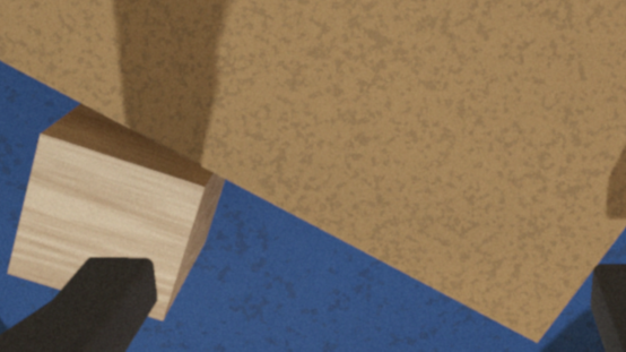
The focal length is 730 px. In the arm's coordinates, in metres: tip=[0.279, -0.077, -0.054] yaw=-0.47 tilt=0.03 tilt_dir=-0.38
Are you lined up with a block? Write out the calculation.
Block: at (112, 204)
Where the gripper would land: (375, 250)
Gap right in the image ≈ -0.049 m
Gap up in the image ≈ 0.003 m
Image right, in the arm's axes = (cos(yaw), sin(yaw)) = (cos(-0.47), sin(-0.47)) = (0.892, -0.453)
Image up, in the arm's axes = (-sin(yaw), cos(yaw)) = (0.453, 0.892)
Move = gap right · image right + gap up · image up = -0.049 · (0.892, -0.453) + 0.003 · (0.453, 0.892) = (-0.042, 0.025) m
Target = tip + move = (0.279, -0.077) + (-0.042, 0.025) = (0.237, -0.052) m
Length of the move = √((-0.042)² + 0.025²) = 0.049 m
Lined up (within 0.02 m)? 0.049 ≥ 0.02, so no
